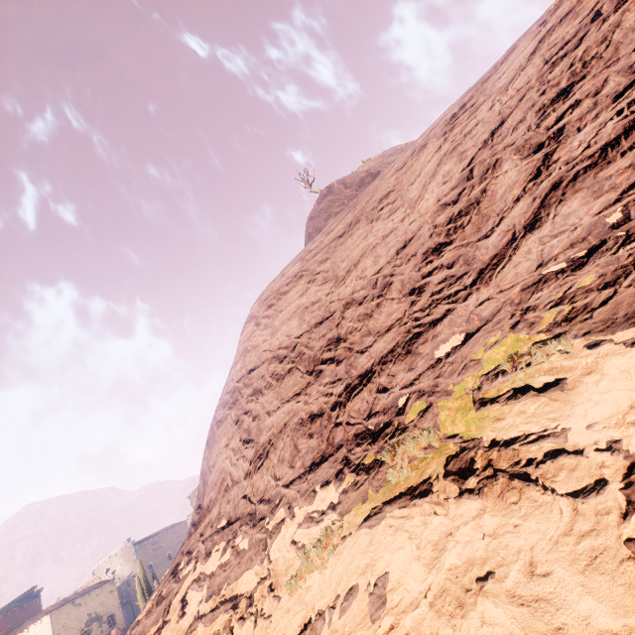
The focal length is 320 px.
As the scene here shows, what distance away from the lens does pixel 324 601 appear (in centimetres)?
249

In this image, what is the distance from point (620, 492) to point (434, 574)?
1084 millimetres

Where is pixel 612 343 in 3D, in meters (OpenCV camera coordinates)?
(2.00, 0.18, 2.15)

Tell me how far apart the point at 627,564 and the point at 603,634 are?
0.26m

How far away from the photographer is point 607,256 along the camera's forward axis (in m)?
2.87

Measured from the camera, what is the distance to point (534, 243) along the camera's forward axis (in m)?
4.07

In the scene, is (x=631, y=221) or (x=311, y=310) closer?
(x=631, y=221)

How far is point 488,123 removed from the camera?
275 inches

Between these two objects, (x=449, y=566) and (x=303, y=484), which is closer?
(x=449, y=566)

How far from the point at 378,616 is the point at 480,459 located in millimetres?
1211

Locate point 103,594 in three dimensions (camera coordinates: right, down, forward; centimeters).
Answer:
(-2988, 3876, 4438)

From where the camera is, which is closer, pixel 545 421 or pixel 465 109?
pixel 545 421

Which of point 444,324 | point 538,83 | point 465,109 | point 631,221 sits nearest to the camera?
point 631,221

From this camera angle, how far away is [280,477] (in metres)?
6.04

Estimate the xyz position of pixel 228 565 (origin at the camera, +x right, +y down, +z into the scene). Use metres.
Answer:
(-1.41, 3.93, 5.04)

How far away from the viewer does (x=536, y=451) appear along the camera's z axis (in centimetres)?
197

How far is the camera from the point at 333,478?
14.8ft

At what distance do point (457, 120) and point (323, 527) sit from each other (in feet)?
32.6

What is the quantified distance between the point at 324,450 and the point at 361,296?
3.98 m

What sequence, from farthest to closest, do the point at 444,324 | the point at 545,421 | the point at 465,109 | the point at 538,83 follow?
the point at 465,109 → the point at 538,83 → the point at 444,324 → the point at 545,421

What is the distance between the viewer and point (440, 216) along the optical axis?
6.91 meters

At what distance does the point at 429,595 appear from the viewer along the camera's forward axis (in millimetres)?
1758

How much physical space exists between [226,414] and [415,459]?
8106 mm
